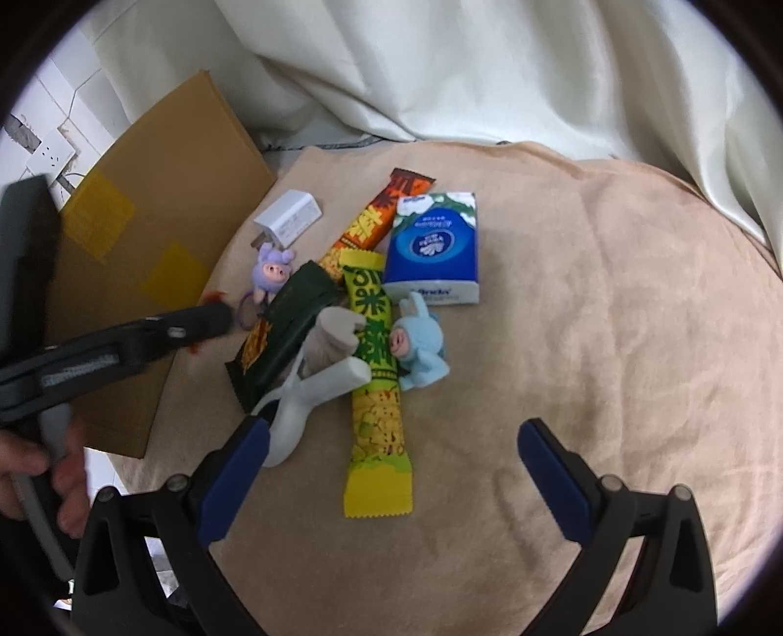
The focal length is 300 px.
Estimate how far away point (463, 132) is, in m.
0.224
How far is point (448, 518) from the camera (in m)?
0.118
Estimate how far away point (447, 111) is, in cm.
21.6
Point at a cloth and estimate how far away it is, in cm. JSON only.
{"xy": [626, 319], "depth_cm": 12.9}
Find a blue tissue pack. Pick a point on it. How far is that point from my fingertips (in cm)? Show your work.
Where the fingertips would meet: at (395, 416), depth ≈ 12.9 cm
Blue tissue pack: at (433, 248), depth ≈ 14.9 cm
Forward = object depth - fingertip depth = 14.9 - 12.9 = 2.0 cm
Right of the fingertips ≈ 2.0 cm
Down from the fingertips ≈ -8.0 cm
Distance = √(forward² + right² + down²) = √(2.0² + 2.0² + (-8.0)²) = 8.5 cm
